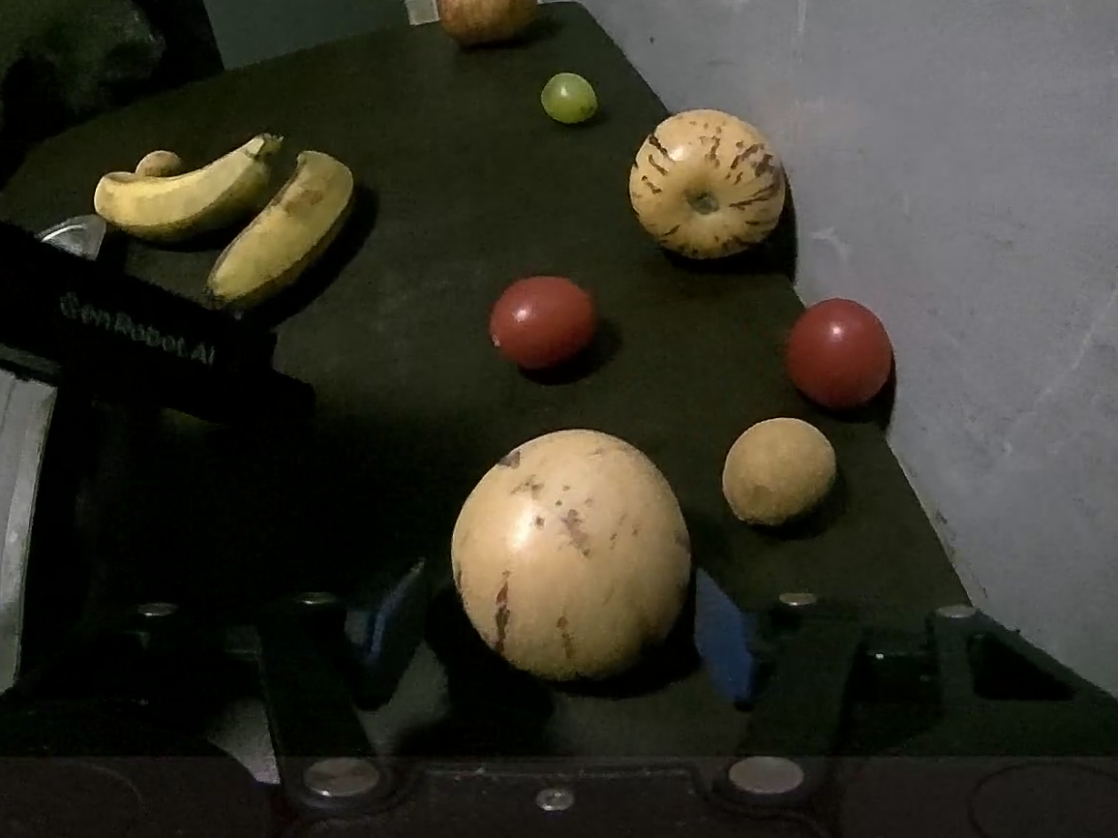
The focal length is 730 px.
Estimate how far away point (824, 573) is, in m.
0.170
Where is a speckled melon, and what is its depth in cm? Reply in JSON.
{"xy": [570, 553], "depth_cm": 13.2}
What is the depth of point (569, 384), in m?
0.225
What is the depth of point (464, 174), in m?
0.324
